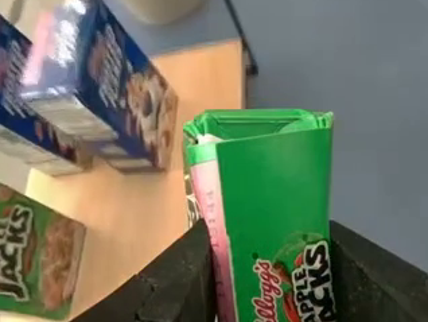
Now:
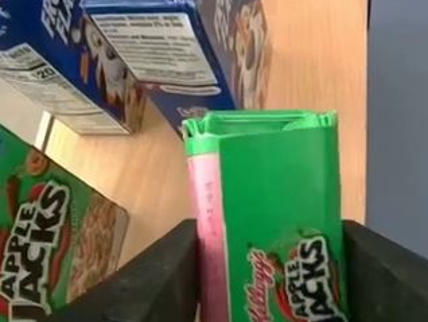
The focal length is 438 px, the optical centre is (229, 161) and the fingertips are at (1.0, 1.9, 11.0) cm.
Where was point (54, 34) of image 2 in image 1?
[13, 112]
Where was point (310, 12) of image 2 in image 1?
[201, 67]
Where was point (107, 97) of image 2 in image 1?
[59, 148]
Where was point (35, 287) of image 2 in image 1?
[13, 272]
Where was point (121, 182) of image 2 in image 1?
[80, 206]
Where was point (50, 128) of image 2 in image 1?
[30, 173]
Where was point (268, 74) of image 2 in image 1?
[174, 115]
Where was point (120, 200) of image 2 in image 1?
[80, 218]
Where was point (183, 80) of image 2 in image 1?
[93, 131]
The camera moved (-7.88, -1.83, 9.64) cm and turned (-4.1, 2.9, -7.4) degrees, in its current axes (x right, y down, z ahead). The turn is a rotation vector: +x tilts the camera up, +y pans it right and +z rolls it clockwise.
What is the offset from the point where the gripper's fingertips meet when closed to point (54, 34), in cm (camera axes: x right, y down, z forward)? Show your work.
Match in image 1: (13, 112)
Lens distortion: small
With the camera's turn undone = (13, 112) rotated by (4.1, -2.9, 7.4) degrees = (-8, 48)
Disparity in x = -8 − 54 = -62 px
Pixels from centre = -8 − 229 = -237 px
Depth = (focal length × move right − pixels from centre × move ahead) / disparity = (438 × (-7.88) − (-237) × 9.64) / (-62) = (-3451.44 − (-2284.68)) / (-62) = -1166.76 / (-62) = 18.8 cm
Right of the camera = (x − centre x) × depth / focal length = (54 − 229) × 18.8 / 438 = -7.5 cm
Down from the camera = (y − centre y) × depth / focal length = (34 − 161) × 18.8 / 438 = -5.5 cm
From the fingertips = (right, down, depth) − fingertips = (-7.5, -5.5, 18.8) − (1.0, 1.9, 11.0) = (-8.5, -7.4, 7.8) cm
Between the fingers? no
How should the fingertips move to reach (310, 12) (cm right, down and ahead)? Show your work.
Match in image 1: (201, 67)
Lens distortion: small
With the camera's turn undone = (201, 67) rotated by (4.1, -2.9, 7.4) degrees = (193, 29)
Disparity in x = 193 − 310 = -117 px
Pixels from centre = 193 − 229 = -36 px
Depth = (focal length × move right − pixels from centre × move ahead) / disparity = (438 × (-7.88) − (-36) × 9.64) / (-117) = (-3451.44 − (-347.04)) / (-117) = -3104.4 / (-117) = 26.5 cm
Right of the camera = (x − centre x) × depth / focal length = (310 − 229) × 26.5 / 438 = 4.9 cm
Down from the camera = (y − centre y) × depth / focal length = (12 − 161) × 26.5 / 438 = -9.0 cm
From the fingertips = (right, down, depth) − fingertips = (4.9, -9.0, 26.5) − (1.0, 1.9, 11.0) = (3.9, -10.9, 15.5) cm
Between the fingers? no
